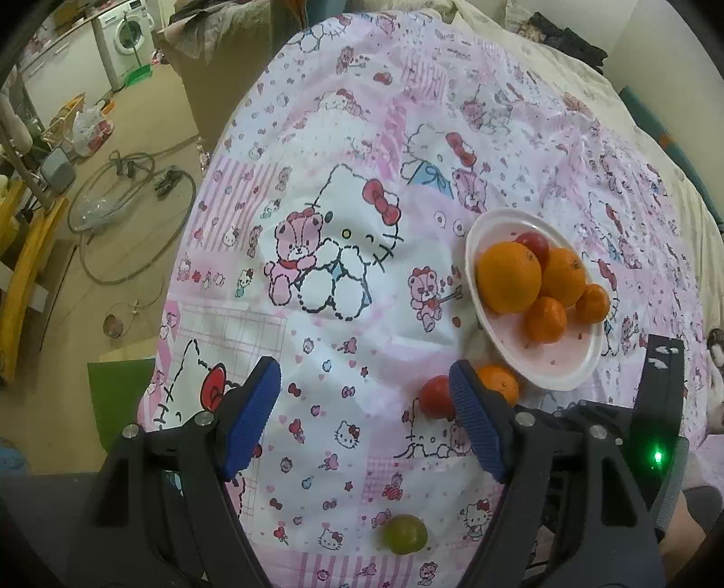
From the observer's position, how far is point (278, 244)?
0.681 ft

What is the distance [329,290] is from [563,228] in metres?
0.315

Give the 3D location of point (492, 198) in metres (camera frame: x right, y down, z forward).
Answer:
(0.144, -0.103, 0.277)

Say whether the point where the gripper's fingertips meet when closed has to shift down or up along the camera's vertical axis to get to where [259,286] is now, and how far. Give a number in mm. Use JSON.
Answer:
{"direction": "up", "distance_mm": 38}

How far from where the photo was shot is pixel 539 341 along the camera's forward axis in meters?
0.217

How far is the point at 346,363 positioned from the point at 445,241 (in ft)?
0.444

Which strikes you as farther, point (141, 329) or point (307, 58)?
point (141, 329)

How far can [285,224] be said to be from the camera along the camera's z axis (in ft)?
0.700

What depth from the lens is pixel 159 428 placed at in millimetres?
165

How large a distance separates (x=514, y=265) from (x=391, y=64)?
357 millimetres

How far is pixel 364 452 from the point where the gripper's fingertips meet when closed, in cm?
8.3

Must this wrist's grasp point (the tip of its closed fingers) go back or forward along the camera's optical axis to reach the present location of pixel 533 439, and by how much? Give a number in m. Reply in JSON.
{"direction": "back", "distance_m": 0.071}

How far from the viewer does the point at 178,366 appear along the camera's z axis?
0.193 m

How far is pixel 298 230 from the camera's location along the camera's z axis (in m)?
0.213

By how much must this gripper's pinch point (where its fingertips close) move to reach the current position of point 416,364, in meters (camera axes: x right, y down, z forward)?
(0.040, 0.020, 0.068)

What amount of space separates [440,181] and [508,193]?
0.094 meters

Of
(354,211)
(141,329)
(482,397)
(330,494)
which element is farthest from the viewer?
(141,329)

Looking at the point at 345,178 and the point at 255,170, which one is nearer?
the point at 345,178

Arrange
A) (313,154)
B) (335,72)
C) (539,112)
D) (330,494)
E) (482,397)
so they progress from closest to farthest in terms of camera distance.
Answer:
1. (482,397)
2. (330,494)
3. (313,154)
4. (335,72)
5. (539,112)

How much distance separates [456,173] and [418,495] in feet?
1.021

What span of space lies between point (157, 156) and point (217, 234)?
1.077 metres

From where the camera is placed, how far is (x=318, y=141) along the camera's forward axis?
0.815 feet

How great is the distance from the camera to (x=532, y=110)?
14.50 inches

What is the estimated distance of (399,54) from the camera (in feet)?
1.098

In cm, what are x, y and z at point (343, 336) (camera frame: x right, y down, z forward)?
(-1.4, 3.2, 19.1)

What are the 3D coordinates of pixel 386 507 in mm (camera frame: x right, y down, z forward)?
(16, 153, 152)

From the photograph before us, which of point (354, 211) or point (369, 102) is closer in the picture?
point (354, 211)
